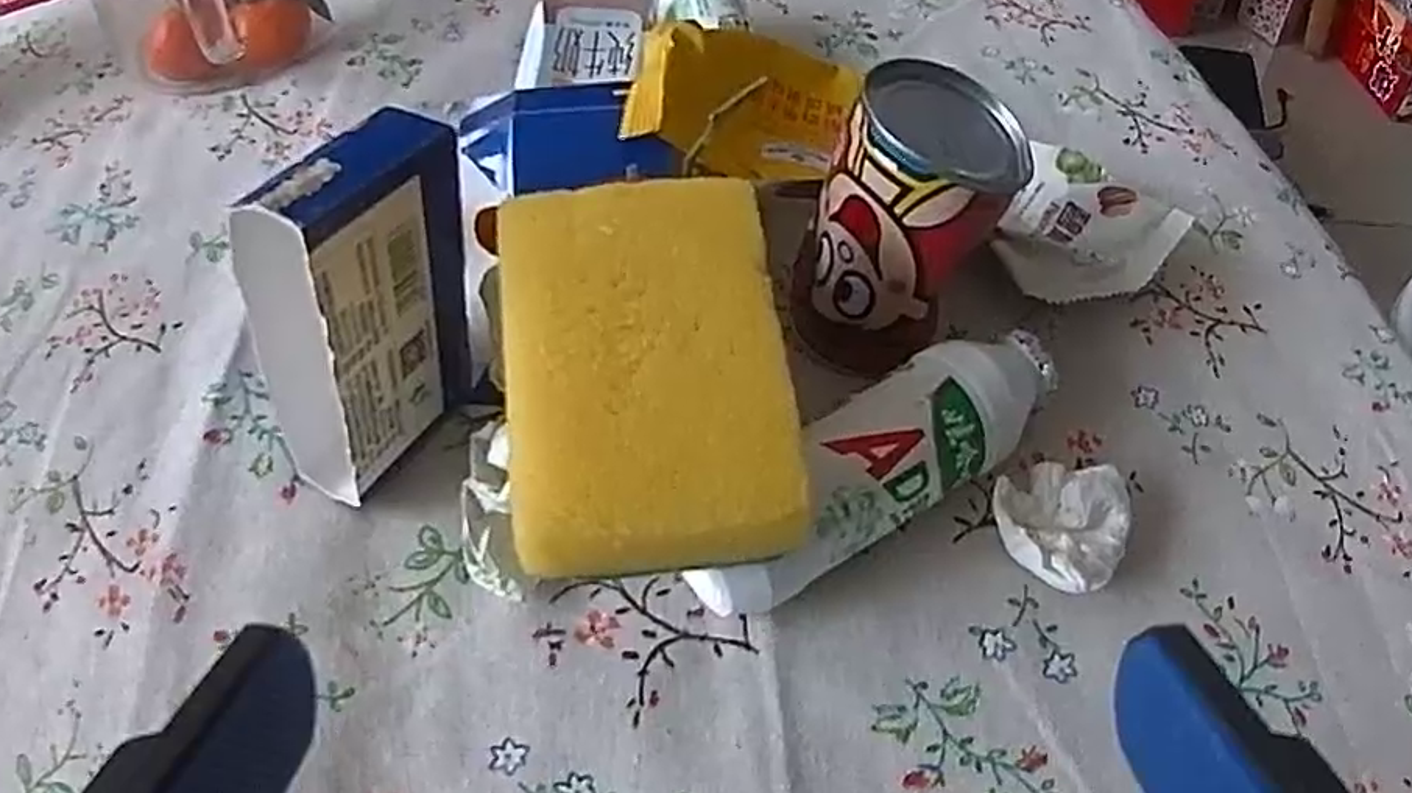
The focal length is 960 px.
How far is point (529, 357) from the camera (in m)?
0.193
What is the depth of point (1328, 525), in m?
0.249
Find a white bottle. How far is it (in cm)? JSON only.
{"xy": [932, 424], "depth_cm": 23.3}
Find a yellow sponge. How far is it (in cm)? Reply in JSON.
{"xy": [647, 376], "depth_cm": 19.3}
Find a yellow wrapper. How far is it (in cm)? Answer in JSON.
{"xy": [759, 108], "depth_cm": 31.3}
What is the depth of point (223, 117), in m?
0.363
